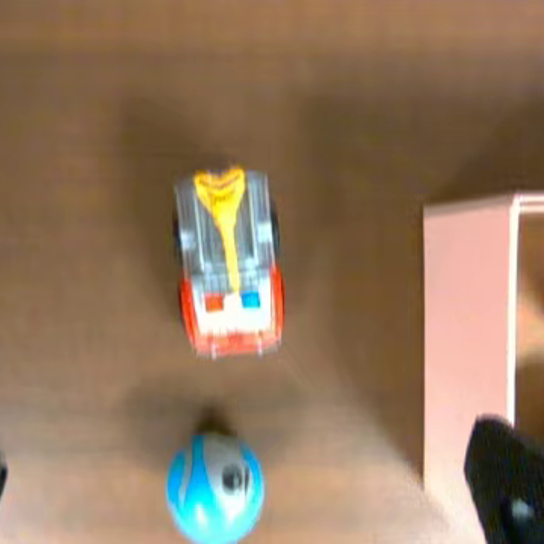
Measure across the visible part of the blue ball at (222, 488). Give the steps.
Real size ≈ 5.7 cm
Endpoints: (166, 488), (263, 488)
Size in pixels = 263 − 166 = 97 px
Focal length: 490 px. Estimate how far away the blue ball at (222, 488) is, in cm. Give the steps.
Depth = focal length × real size ÷ size in pixels = 490 × 5.7 ÷ 97 = 28.8 cm
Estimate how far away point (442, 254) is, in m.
0.293
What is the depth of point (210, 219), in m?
0.246
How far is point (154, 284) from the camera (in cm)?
32.3
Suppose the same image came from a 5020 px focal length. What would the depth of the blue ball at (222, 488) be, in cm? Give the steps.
Depth = focal length × real size ÷ size in pixels = 5020 × 5.7 ÷ 97 = 295.0 cm
